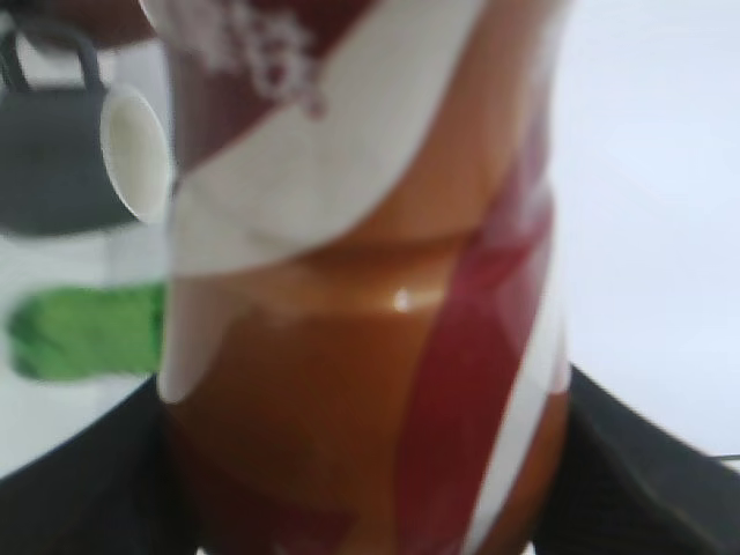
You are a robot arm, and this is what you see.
Q: Find the real distance, not the image one, between point x=676, y=325 and point x=666, y=37. (Unit: inches) Leave out the unit.
A: 10
Q: Depth estimate for point x=645, y=246, please. (Unit: inches) Leave out the unit.
A: 20
Q: Is point x=63, y=125 set back farther from the camera than point x=637, y=374?
A: no
Q: How far away does point x=666, y=37 sit from the point where this was shot? (Unit: inches) Leave out the unit.
A: 20
Q: Please give distance of point x=637, y=374 from point x=658, y=95. (Unit: inches) Leave out the unit.
A: 10
